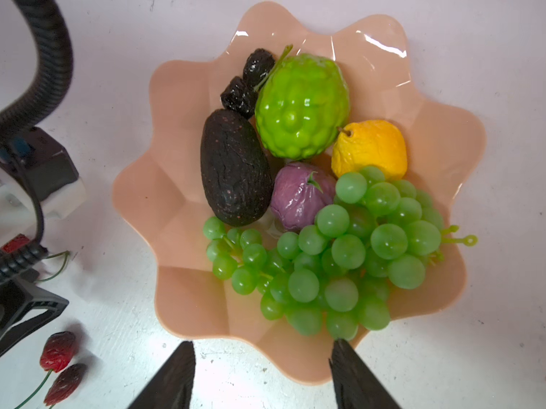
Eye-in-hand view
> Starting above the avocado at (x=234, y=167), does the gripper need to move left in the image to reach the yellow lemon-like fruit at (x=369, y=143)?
no
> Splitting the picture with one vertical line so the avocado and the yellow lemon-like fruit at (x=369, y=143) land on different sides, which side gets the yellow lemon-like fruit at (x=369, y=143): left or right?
right
